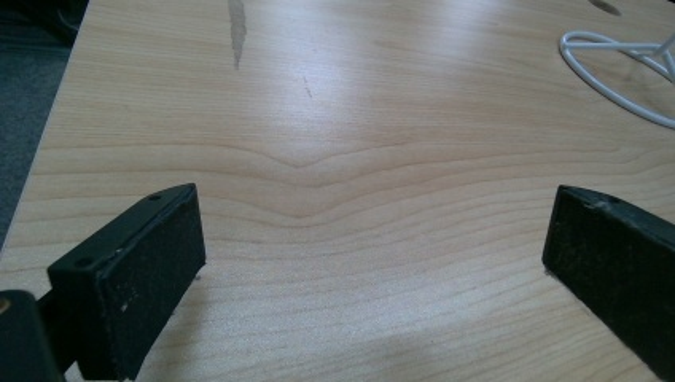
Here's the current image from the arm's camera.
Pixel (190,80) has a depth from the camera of 16.0 cm.
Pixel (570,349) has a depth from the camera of 12.5 cm.
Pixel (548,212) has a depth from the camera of 16.8 cm.
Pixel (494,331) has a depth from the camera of 12.2 cm.
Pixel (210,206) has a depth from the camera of 12.4 cm.
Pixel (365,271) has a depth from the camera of 12.3 cm.
